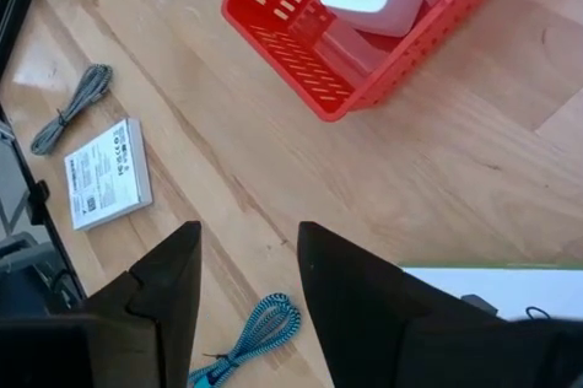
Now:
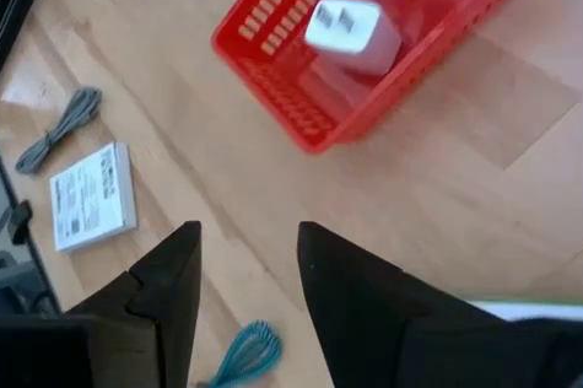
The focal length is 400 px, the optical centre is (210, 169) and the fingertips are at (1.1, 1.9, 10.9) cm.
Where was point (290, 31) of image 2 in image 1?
out of view
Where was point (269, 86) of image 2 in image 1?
[283, 53]
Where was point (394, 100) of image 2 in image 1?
[414, 62]
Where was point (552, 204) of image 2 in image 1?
out of view
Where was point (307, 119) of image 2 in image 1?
[323, 86]
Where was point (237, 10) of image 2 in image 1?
out of view
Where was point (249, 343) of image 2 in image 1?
[268, 314]
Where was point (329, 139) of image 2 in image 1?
[346, 105]
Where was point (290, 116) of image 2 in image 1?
[305, 82]
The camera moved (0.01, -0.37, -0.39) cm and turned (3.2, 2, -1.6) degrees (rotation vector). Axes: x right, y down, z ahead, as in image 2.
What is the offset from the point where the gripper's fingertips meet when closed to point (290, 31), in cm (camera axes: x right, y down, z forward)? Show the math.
Same point in image 1: out of view, so can't triangulate
Depth ≈ 28.1 cm
Right of the camera = (x - centre x) · depth / focal length = (290 - 210) · 28.1 / 400 = 5.6 cm
Down from the camera = (y - centre y) · depth / focal length = (31 - 169) · 28.1 / 400 = -9.7 cm
Offset = (right, down, depth) - fingertips = (5.6, -9.7, 28.1) - (1.1, 1.9, 10.9) = (4.5, -11.6, 17.2) cm
Would the fingertips close on that exact spot? no
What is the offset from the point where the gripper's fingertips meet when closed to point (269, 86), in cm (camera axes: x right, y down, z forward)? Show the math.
Same point in image 1: (283, 53)
Lens distortion: small
Corrected for the turn = (283, 53) rotated by (-3.2, -2, 1.6) degrees = (271, 79)
Shift in y = 79 - 86 = -7 px, too small to triangulate
Depth ≈ 24.9 cm
Right of the camera = (x - centre x) · depth / focal length = (269 - 210) · 24.9 / 400 = 3.7 cm
Down from the camera = (y - centre y) · depth / focal length = (86 - 169) · 24.9 / 400 = -5.2 cm
Offset = (right, down, depth) - fingertips = (3.7, -5.2, 24.9) - (1.1, 1.9, 10.9) = (2.6, -7.1, 14.0) cm
Would the fingertips close on that exact spot? no
